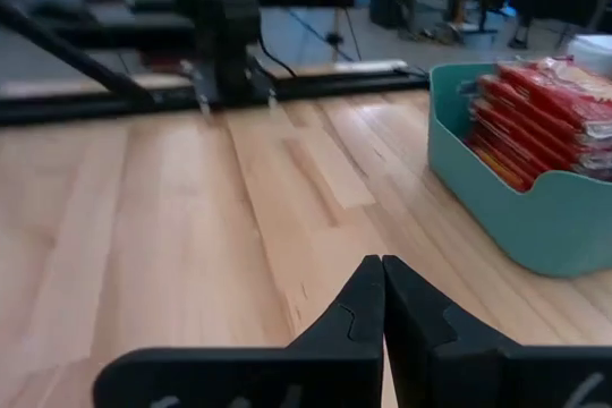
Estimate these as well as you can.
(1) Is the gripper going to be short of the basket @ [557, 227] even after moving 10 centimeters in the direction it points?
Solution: Yes.
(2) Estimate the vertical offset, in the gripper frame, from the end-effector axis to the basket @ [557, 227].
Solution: 6.7 centimeters down.
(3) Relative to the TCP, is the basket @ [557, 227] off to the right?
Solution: Yes.
